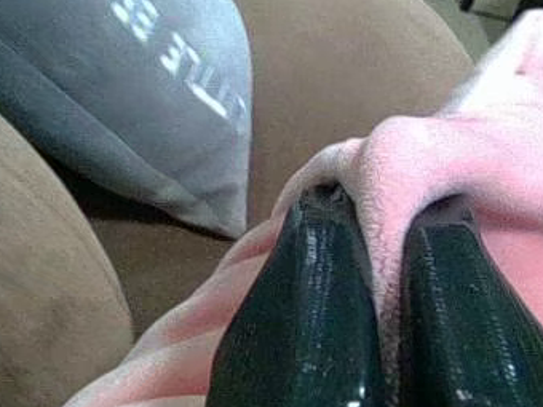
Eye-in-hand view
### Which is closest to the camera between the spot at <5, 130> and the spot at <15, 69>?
The spot at <5, 130>.

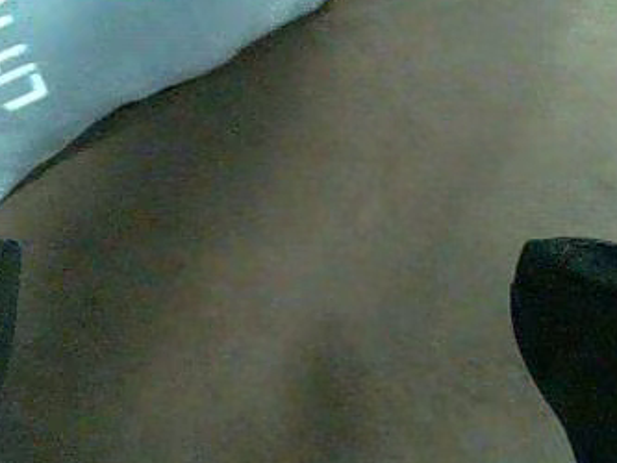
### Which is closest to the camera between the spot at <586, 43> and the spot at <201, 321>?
The spot at <201, 321>.

